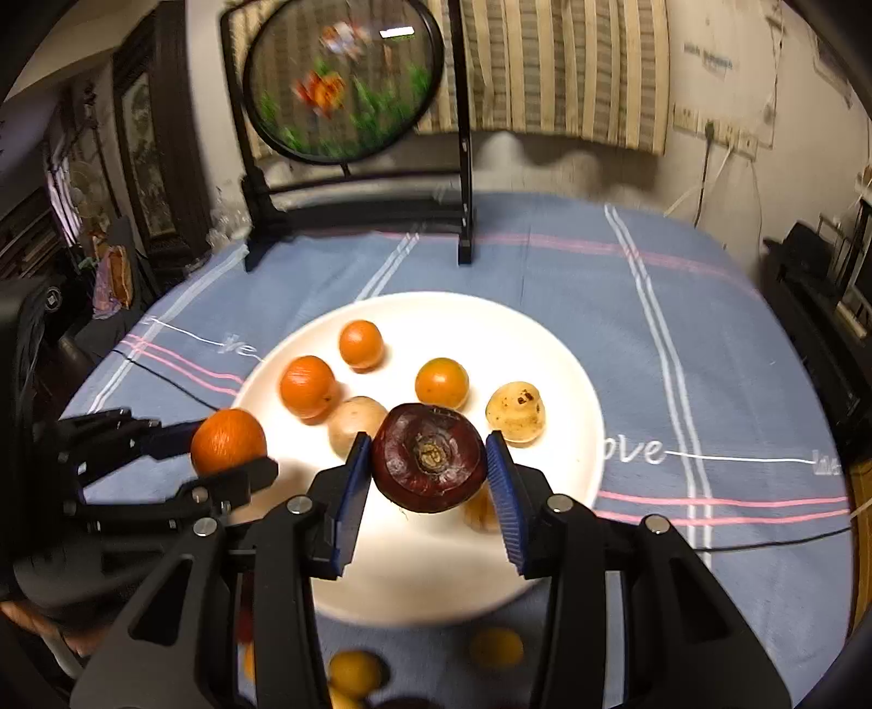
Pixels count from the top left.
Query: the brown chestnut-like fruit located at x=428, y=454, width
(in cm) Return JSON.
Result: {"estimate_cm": 3.9}
